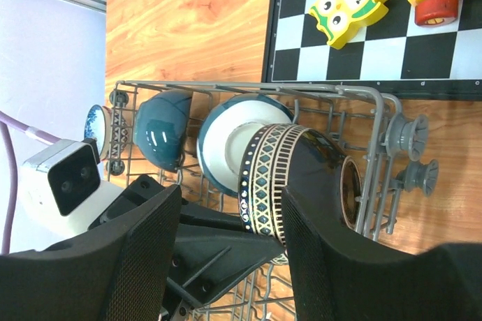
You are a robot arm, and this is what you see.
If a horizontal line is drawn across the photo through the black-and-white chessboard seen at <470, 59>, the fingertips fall below it.
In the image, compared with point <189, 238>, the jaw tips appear higher.
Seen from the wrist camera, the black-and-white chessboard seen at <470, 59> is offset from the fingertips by 17cm right.
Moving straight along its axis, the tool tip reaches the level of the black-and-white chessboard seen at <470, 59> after 11cm.
